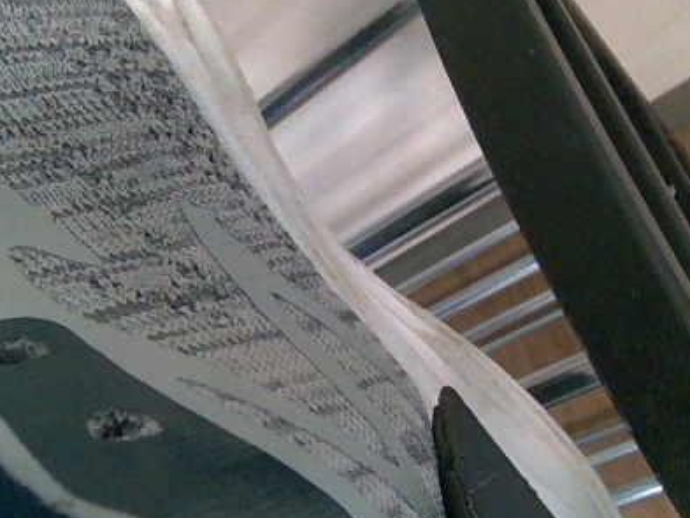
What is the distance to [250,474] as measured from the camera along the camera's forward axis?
0.220 feet

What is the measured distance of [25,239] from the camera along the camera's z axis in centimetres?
8.1

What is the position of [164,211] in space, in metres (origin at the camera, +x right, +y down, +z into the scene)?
(-0.025, -0.006, 0.096)

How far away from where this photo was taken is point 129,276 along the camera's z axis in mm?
84

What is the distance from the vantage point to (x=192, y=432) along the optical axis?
0.068 m

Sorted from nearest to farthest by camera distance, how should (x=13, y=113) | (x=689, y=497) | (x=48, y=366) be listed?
(x=48, y=366) → (x=13, y=113) → (x=689, y=497)

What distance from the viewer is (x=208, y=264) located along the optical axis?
0.093 meters

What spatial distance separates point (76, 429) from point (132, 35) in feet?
0.249

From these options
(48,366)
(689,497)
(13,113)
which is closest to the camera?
(48,366)

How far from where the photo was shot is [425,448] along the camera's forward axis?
83 mm

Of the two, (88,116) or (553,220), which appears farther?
(553,220)

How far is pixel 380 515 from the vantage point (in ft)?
0.232

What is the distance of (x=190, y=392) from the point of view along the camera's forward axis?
0.072 meters

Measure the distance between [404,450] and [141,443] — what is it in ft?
0.100

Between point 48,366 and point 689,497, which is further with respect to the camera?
point 689,497

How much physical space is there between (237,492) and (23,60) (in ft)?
0.234

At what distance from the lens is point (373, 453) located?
7.8 cm

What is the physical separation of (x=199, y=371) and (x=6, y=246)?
2.6cm

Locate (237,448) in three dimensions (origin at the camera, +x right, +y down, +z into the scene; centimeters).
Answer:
(-1.0, 1.9, 6.9)

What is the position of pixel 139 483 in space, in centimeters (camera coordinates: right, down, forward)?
(-1.8, 2.0, 6.1)

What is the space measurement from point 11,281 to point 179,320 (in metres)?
0.018

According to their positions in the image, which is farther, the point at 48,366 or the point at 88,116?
the point at 88,116
